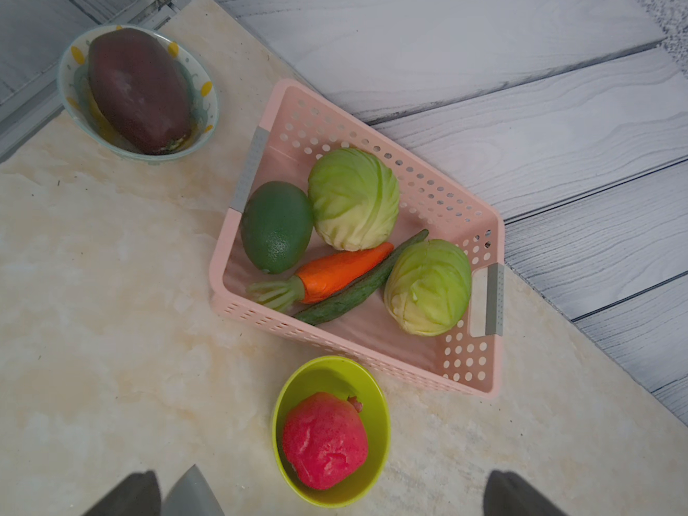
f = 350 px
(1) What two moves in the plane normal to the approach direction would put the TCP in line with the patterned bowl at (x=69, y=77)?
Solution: 0.186m left and 0.095m up.
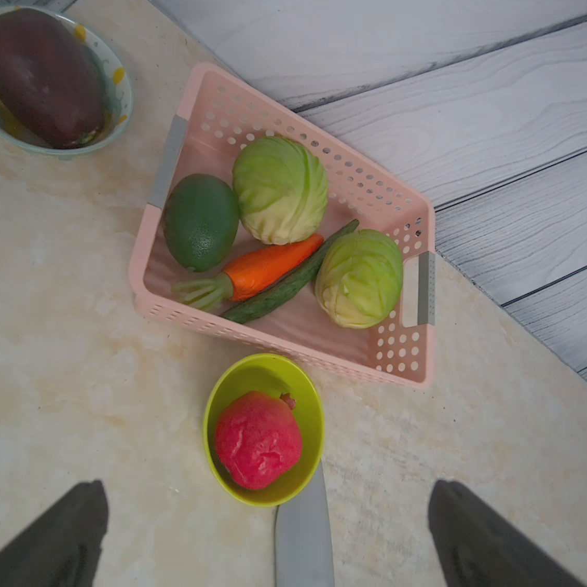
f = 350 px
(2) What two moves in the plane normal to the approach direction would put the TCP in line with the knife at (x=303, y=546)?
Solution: 0.044m right and 0.255m down.
